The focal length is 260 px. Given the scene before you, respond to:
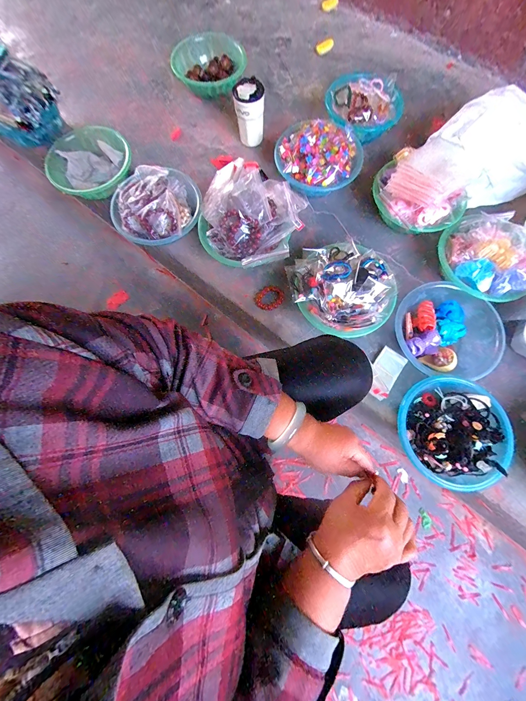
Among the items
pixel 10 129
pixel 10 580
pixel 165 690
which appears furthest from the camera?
pixel 10 129

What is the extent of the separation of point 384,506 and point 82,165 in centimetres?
116.5

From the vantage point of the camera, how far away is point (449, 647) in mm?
677

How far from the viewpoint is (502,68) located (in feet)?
2.864

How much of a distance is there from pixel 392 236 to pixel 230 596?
855 mm

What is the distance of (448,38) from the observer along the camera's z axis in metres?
0.902

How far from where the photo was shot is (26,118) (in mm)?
839

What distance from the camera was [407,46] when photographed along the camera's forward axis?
0.924m

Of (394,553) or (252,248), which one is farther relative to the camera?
(252,248)

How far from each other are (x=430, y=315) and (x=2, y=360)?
0.751 meters

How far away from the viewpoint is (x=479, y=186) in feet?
2.487

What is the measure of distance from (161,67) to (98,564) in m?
1.817

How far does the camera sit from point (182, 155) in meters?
0.823

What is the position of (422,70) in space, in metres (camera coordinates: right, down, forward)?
(0.559, -0.980, 0.918)

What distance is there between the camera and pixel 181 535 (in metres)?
0.195

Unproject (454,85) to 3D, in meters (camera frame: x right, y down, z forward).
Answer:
(0.662, -0.918, 0.907)

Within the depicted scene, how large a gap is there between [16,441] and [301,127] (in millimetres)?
899

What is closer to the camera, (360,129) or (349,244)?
(349,244)

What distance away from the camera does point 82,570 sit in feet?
0.454

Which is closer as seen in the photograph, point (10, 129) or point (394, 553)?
point (394, 553)

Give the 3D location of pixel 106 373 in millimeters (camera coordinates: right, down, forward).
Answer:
(-120, 17, 201)

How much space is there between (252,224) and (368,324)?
0.367 metres

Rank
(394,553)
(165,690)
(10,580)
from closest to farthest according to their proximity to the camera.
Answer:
(10,580)
(165,690)
(394,553)
